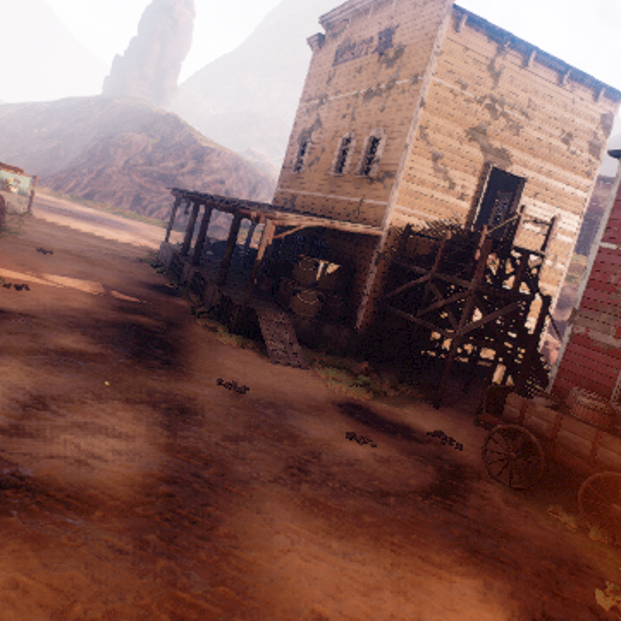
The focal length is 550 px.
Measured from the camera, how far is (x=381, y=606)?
6.05 m

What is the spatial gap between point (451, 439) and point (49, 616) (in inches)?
365

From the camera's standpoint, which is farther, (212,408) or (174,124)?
(174,124)

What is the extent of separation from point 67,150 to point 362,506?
69966 mm

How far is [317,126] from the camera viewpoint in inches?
901

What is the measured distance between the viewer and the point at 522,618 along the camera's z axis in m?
6.63

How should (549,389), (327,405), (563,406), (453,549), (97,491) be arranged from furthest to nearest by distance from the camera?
(549,389) → (327,405) → (563,406) → (453,549) → (97,491)

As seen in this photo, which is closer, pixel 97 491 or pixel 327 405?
pixel 97 491

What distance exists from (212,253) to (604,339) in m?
19.5

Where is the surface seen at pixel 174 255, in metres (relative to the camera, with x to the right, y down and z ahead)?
(-6.30, -2.62, 25.00)

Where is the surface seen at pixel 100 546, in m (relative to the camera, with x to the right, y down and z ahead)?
(-2.11, 2.33, 5.60)

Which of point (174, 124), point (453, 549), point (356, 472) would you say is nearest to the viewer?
point (453, 549)

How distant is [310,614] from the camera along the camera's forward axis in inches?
220

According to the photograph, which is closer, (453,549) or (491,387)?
(453,549)

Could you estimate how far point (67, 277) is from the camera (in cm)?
1743

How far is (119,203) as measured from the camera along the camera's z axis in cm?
5556

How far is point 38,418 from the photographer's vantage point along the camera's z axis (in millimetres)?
7777

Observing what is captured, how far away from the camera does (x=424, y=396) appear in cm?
1537

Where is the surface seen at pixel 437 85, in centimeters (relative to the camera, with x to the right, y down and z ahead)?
(387, -695, 1658)

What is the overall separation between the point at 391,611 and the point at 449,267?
1209cm

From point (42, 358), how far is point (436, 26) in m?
14.5

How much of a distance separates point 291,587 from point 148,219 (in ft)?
171

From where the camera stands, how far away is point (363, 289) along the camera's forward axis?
17426 mm
